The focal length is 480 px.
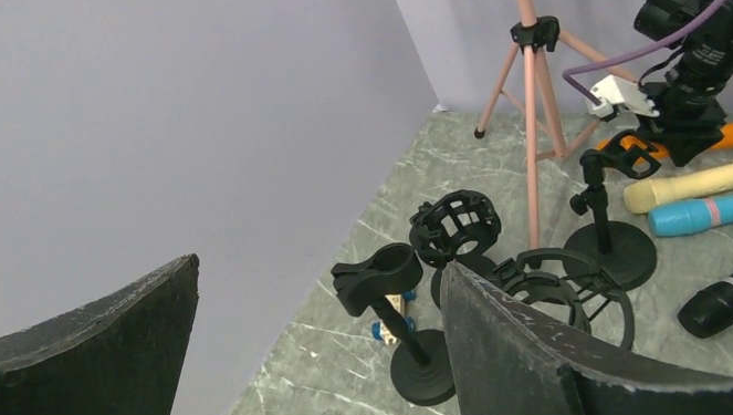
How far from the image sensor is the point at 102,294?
1.990ft

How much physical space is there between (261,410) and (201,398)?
0.097 meters

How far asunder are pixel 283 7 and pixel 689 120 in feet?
1.957

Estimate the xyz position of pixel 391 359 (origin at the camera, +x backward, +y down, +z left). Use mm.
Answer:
(-714, 226, -37)

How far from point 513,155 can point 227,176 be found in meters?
0.515

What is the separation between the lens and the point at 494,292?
11.6 cm

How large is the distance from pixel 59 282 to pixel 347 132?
1.775ft

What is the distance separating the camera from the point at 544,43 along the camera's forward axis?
0.639 meters

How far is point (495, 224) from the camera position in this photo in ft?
1.852

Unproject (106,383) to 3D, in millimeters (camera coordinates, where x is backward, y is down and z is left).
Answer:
(-87, 33, 49)

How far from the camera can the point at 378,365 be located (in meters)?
0.715

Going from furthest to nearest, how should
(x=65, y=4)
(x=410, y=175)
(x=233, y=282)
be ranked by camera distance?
(x=410, y=175) > (x=233, y=282) > (x=65, y=4)

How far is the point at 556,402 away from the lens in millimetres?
71

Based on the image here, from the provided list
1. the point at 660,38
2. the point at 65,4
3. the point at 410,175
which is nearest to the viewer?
the point at 65,4

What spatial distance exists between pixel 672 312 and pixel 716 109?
10.31 inches

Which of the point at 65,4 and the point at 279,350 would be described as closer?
the point at 65,4

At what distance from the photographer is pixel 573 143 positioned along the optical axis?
31.35 inches

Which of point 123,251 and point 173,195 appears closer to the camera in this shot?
point 123,251

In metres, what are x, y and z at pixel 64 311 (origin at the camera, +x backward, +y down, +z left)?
(-0.574, 0.131, 0.380)

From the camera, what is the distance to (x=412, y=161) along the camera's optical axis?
39.76 inches

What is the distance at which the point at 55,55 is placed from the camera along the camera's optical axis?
0.534 metres

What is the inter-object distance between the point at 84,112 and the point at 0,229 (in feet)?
0.545
